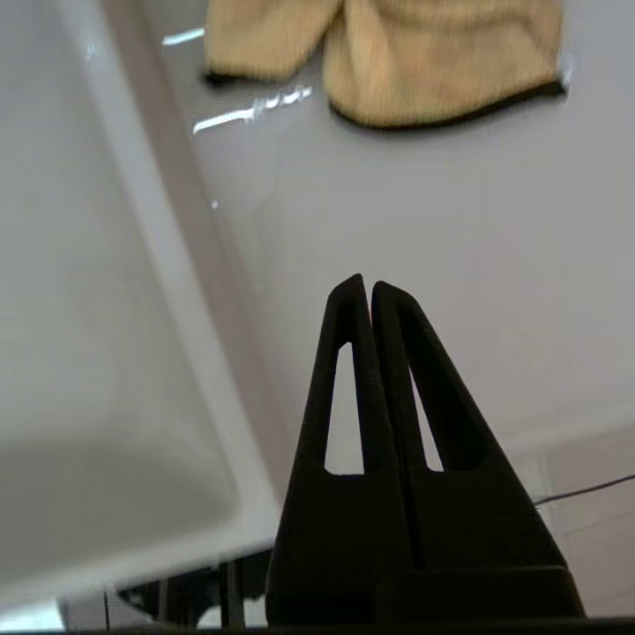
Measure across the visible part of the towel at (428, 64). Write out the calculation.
Physical size ≈ 16.2 cm
Edges: (205, 64), (559, 64)
Size in pixels = 559 - 205 = 354 px
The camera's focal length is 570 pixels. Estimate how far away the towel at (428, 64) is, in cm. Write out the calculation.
Distance = focal length · physical size / size in pixels = 570 · 16.2 / 354 = 26.1 cm
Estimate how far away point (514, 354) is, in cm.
29.9
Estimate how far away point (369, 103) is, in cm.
26.0
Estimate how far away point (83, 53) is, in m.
0.22
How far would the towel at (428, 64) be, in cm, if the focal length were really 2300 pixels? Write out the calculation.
Distance = focal length · physical size / size in pixels = 2300 · 16.2 / 354 = 105.3 cm
